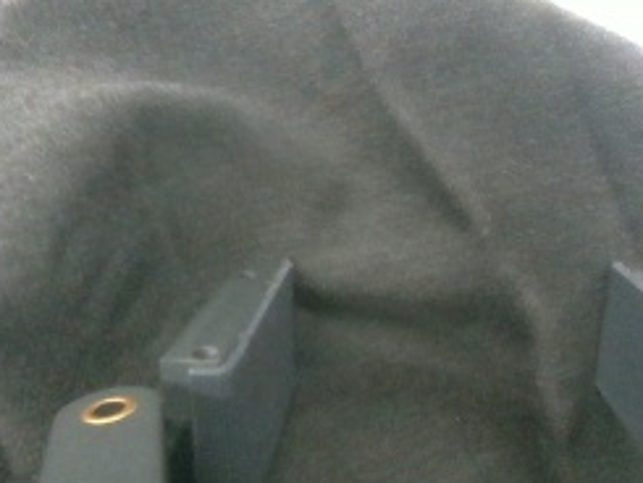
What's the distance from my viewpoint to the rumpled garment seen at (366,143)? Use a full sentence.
Seen from the camera, the rumpled garment seen at (366,143) lies at a depth of 0.124 meters.

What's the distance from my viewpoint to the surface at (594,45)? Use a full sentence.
Seen from the camera, the surface at (594,45) lies at a depth of 0.105 meters.

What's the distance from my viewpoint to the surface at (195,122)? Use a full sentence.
Seen from the camera, the surface at (195,122) lies at a depth of 0.124 meters.

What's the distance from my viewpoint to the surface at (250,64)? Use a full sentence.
Seen from the camera, the surface at (250,64) lies at a depth of 0.130 meters.

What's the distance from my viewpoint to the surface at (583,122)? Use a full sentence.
Seen from the camera, the surface at (583,122) lies at a depth of 0.107 meters.

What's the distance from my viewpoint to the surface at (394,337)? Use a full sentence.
Seen from the camera, the surface at (394,337) lies at a depth of 0.117 meters.

